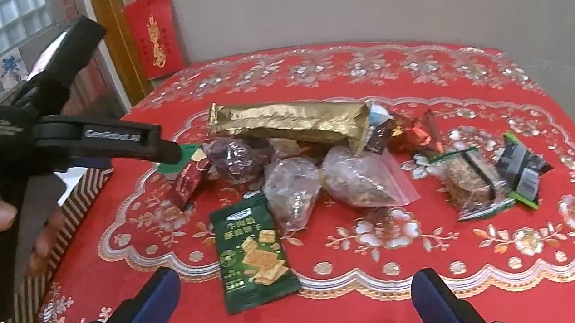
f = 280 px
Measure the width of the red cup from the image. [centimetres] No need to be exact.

red cup not visible

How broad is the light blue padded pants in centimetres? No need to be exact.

not found

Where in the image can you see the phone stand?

not visible

Locate the dark green biscuit packet with one point.

(253, 253)

